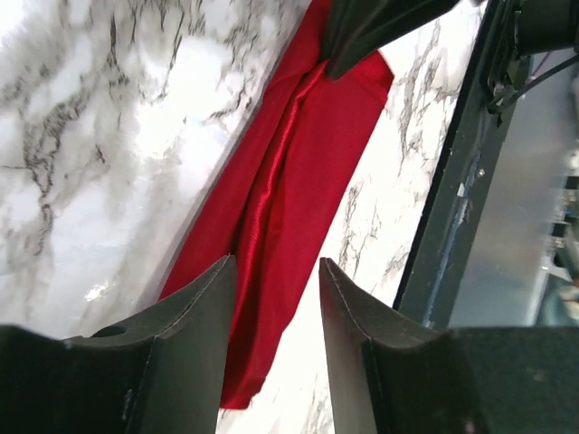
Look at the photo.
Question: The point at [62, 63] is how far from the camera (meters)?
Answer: 0.140 metres

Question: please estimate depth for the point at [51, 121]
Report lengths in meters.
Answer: 0.141 metres

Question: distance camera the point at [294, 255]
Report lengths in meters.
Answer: 0.227 metres

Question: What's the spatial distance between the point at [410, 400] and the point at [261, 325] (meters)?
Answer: 0.170 metres

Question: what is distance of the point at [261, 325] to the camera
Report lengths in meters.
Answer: 0.207 metres

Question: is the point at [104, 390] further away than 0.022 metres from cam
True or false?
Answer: true

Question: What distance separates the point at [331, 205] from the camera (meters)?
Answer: 0.246 metres

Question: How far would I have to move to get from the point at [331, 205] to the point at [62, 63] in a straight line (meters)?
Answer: 0.168 metres

